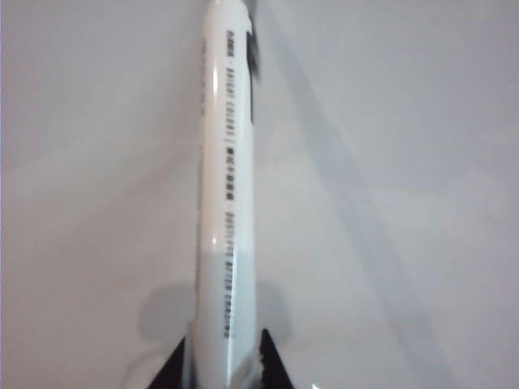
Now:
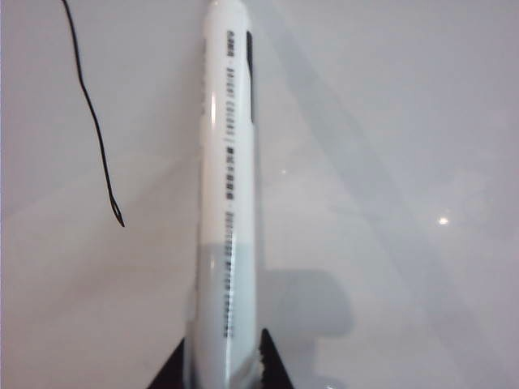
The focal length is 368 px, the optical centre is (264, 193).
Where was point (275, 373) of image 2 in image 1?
on the gripper
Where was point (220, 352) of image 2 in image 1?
moved
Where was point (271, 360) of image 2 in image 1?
on the gripper
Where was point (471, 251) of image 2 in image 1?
out of view
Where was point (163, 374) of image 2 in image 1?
on the gripper
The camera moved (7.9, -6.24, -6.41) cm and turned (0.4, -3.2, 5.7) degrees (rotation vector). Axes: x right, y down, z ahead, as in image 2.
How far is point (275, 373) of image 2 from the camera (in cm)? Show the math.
Match in image 1: it moves with the camera, so can't triangulate
Estimated depth: about 8.1 cm
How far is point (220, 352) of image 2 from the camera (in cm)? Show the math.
Match in image 1: it moved, so can't triangulate
Estimated depth: about 8.4 cm
